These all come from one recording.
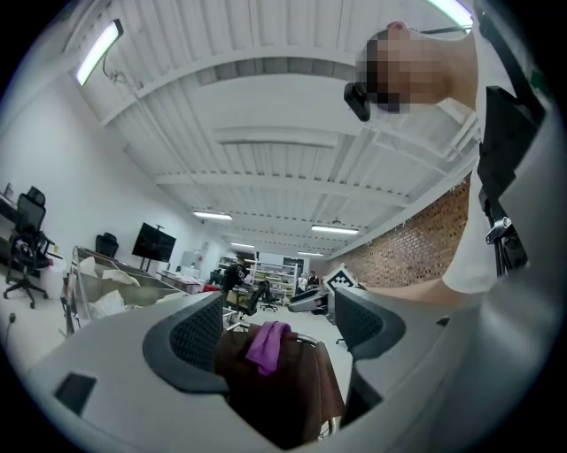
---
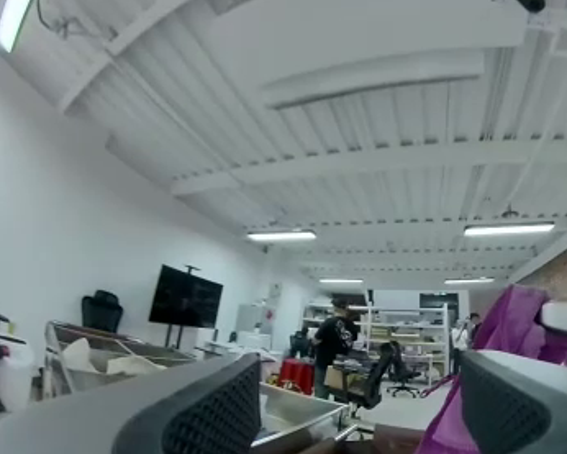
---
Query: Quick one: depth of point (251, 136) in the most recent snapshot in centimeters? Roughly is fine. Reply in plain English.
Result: 252 centimeters, roughly.
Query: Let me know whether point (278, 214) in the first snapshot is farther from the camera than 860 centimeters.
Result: no
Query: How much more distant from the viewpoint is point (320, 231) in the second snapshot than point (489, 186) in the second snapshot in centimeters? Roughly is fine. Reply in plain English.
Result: Point (320, 231) in the second snapshot is 227 centimeters farther back.
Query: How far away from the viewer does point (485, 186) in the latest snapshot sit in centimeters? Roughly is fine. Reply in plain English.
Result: Estimated at 221 centimeters.
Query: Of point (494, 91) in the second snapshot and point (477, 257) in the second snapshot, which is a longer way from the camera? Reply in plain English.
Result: Point (477, 257) in the second snapshot is further.
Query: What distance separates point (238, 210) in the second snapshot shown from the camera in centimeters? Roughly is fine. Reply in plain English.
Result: Somewhere near 428 centimeters.
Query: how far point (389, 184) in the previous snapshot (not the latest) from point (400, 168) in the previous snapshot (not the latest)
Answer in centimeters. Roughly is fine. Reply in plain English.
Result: That's roughly 42 centimeters.
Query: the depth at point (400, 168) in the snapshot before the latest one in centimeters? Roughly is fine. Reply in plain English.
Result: It's 164 centimeters away.
